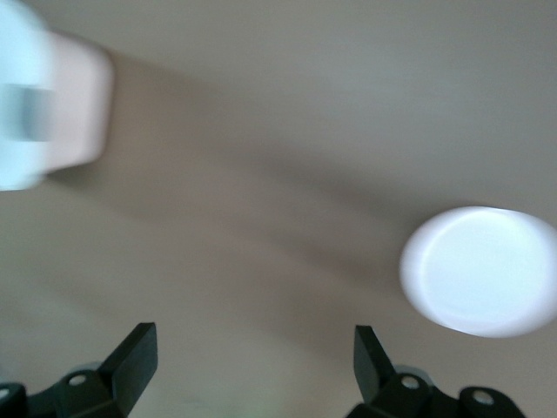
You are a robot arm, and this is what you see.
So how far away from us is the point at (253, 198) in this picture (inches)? around 20.9 inches
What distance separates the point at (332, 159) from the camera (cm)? around 48.8 centimeters
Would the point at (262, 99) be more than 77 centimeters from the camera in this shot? no
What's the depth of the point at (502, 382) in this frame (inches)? around 19.8 inches
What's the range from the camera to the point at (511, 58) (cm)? around 40.6 centimeters
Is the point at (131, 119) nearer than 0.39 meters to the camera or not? no
